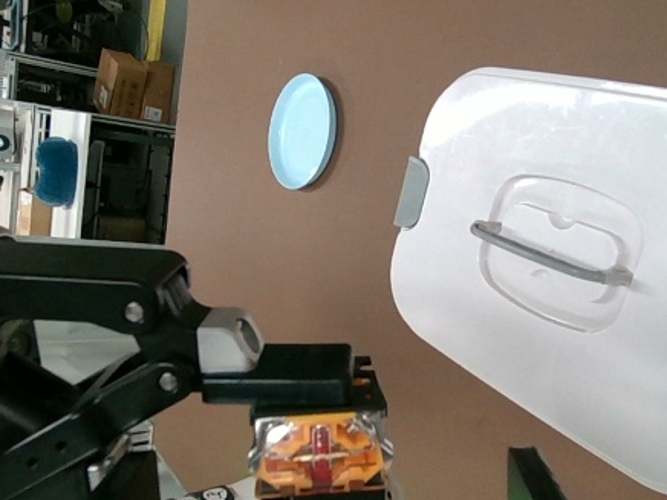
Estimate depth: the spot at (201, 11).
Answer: 137 cm
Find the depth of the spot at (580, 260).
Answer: 40 cm
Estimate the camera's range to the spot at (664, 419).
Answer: 35 cm
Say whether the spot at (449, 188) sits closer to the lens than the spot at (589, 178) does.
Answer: no
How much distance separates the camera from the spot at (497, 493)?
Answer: 64 cm
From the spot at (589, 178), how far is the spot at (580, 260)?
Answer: 6 cm
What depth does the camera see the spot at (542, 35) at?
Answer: 61 cm
